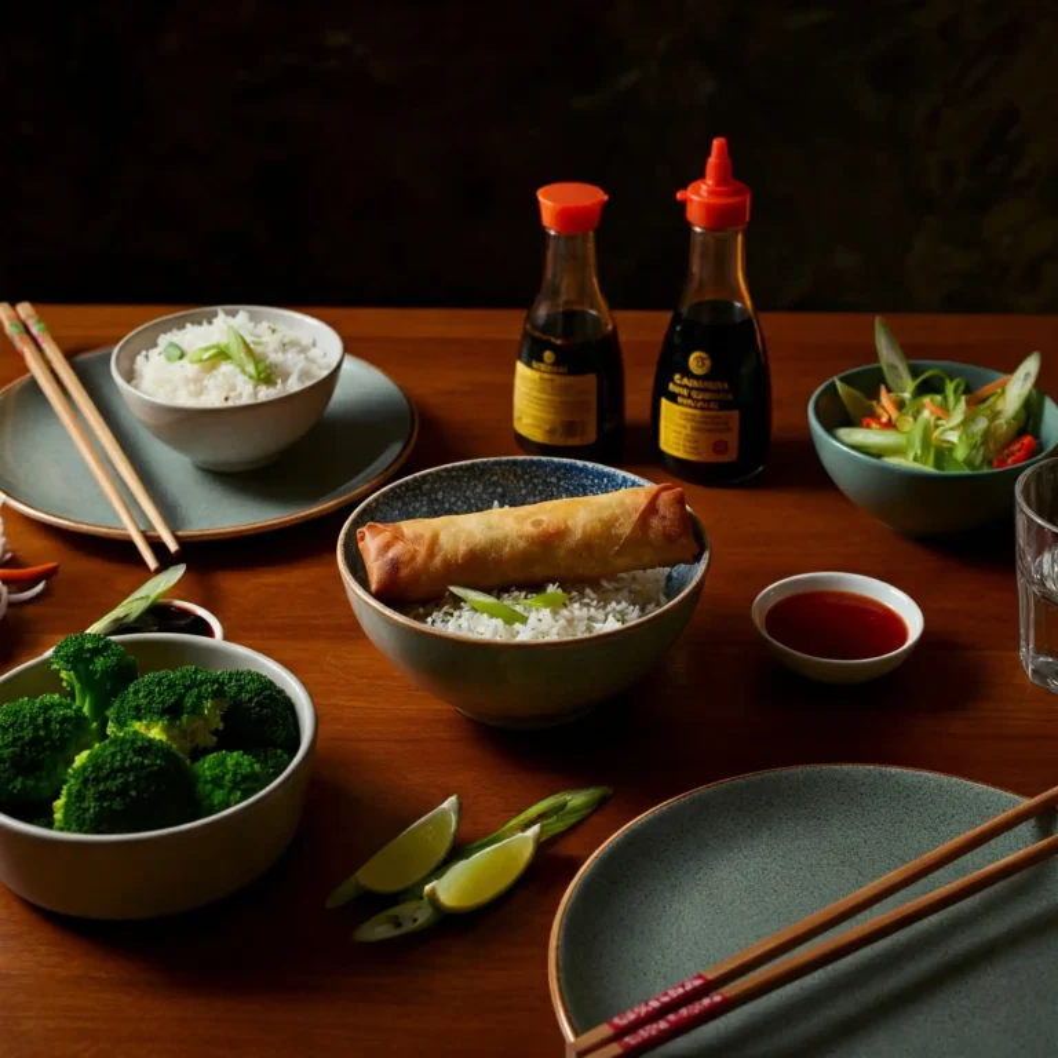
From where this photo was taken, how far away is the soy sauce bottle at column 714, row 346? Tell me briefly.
About 100.6 centimeters from the camera.
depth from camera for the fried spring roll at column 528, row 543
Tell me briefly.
It's about 86.7 centimeters away.
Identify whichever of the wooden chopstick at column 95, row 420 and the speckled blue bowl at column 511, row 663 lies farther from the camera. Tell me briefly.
The wooden chopstick.
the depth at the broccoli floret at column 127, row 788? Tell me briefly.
Around 73.6 centimeters.
